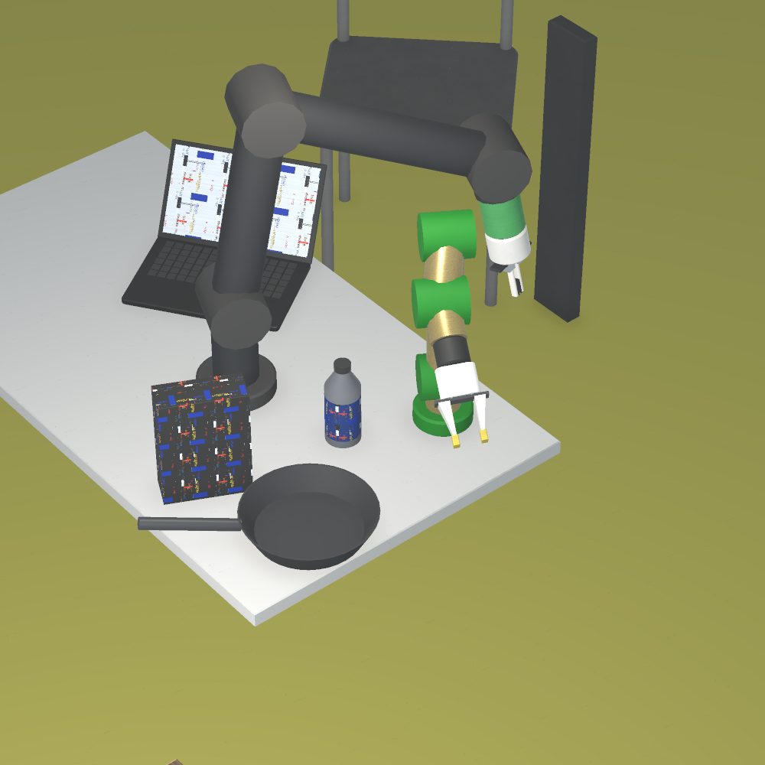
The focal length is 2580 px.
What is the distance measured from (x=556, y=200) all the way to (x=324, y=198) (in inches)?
20.64

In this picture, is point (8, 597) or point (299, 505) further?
point (8, 597)

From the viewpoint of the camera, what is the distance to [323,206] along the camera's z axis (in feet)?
19.244

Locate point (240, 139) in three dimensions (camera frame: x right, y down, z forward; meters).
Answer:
(-0.235, -0.403, 4.287)

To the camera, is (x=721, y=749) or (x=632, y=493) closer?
(x=721, y=749)

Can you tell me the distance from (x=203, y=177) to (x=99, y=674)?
1005mm

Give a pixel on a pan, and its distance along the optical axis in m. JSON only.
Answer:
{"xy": [296, 515], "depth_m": 4.378}

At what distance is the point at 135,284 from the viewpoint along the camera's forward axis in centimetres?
485.6

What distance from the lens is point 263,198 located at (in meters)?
4.343

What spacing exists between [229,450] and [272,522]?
0.141m

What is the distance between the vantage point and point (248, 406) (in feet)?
14.136

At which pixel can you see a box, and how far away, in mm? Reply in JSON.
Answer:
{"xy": [203, 437], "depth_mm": 4329}

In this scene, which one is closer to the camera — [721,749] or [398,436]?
[398,436]

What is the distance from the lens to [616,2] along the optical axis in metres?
7.035

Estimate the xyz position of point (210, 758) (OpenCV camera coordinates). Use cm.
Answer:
(-32.8, 71.7, 493.0)

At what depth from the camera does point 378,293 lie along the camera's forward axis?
6042 mm

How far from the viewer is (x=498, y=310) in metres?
5.992

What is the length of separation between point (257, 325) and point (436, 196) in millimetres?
1921

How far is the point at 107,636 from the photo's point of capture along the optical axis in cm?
518.0
